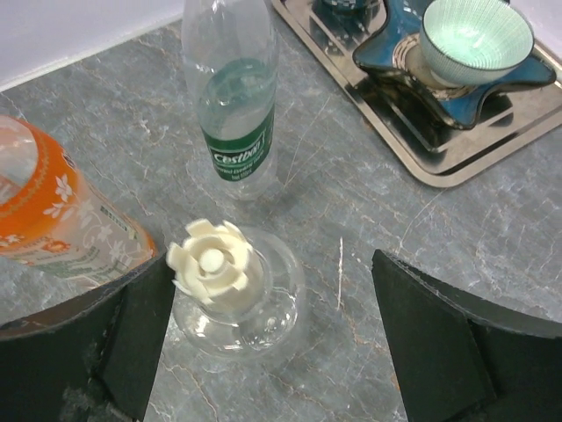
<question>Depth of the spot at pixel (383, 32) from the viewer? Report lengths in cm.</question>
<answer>About 39.1 centimeters.</answer>
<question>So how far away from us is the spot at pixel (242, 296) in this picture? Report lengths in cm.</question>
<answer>About 13.4 centimeters.</answer>
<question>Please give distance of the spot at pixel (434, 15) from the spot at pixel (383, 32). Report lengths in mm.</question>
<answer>About 54 millimeters.</answer>
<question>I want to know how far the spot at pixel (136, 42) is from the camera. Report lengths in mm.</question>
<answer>About 421 millimeters.</answer>
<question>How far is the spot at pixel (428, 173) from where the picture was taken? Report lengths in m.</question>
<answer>About 0.352 meters.</answer>
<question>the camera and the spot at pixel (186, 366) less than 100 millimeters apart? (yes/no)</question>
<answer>No.</answer>
